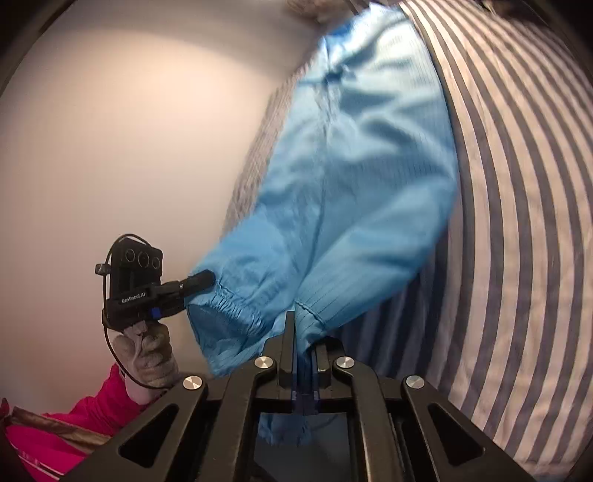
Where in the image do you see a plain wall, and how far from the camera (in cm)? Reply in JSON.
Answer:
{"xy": [130, 130], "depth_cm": 36.8}

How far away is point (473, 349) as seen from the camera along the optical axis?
0.314 feet

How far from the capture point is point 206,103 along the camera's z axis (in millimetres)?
475

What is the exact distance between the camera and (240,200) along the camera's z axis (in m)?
0.47

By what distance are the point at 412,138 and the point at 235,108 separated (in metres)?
0.56

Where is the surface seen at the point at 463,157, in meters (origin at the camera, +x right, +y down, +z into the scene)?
(0.122, -0.071, 0.120)

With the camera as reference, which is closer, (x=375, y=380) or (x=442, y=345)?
(x=375, y=380)

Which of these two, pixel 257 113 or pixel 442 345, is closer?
pixel 442 345

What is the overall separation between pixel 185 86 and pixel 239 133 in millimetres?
226

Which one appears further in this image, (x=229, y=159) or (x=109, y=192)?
(x=229, y=159)

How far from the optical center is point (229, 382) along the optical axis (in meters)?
0.07

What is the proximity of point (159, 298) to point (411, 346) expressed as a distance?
0.22 meters

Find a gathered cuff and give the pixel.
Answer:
(237, 312)

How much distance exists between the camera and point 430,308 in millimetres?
129

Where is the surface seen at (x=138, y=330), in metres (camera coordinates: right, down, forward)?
(-0.153, 0.072, 0.169)

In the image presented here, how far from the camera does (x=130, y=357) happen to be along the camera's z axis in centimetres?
16.0

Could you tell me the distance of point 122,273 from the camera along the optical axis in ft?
0.57

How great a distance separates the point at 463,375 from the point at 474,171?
13.5 cm

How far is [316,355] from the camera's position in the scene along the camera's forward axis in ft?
0.28
